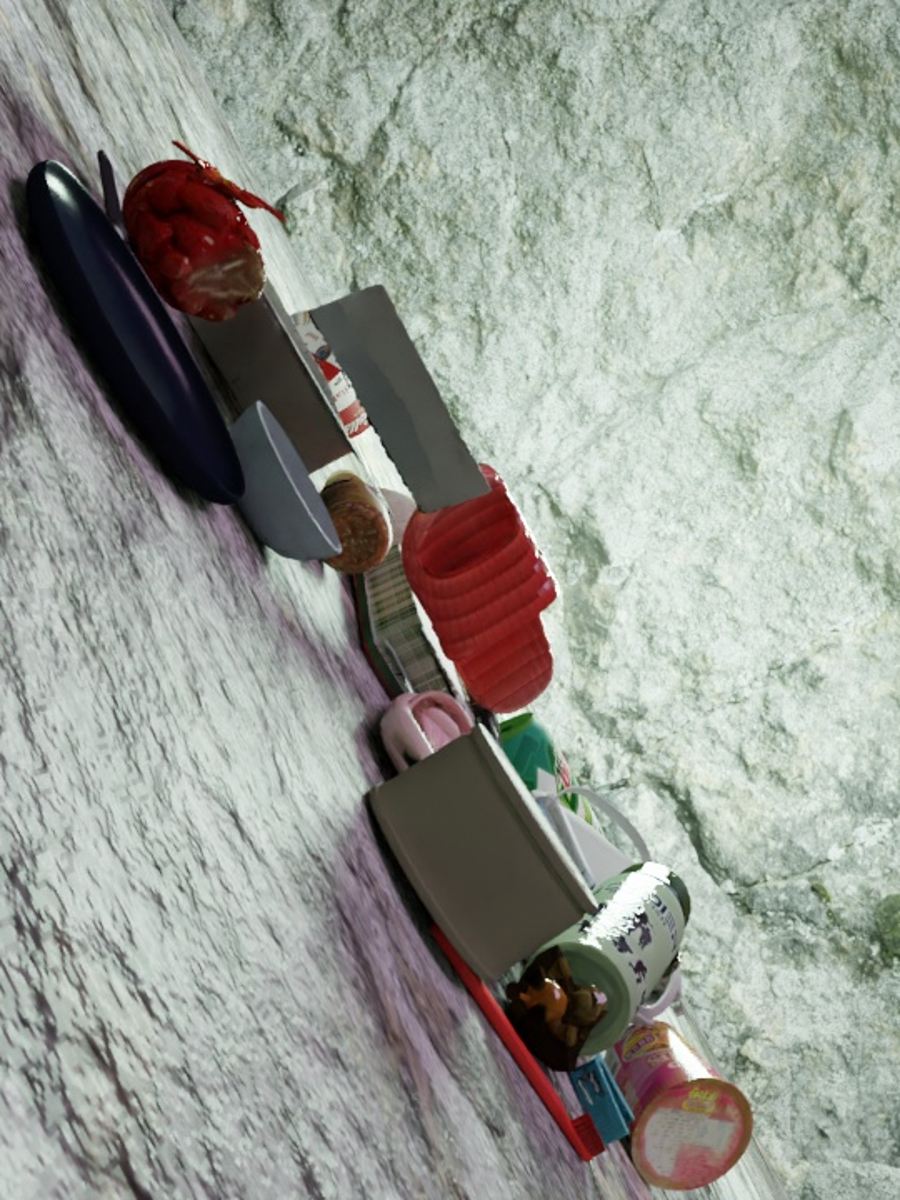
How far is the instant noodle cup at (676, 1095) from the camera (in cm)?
118.6
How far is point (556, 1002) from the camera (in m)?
0.885
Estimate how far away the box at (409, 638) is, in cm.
123.1
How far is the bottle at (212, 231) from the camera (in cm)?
101.7
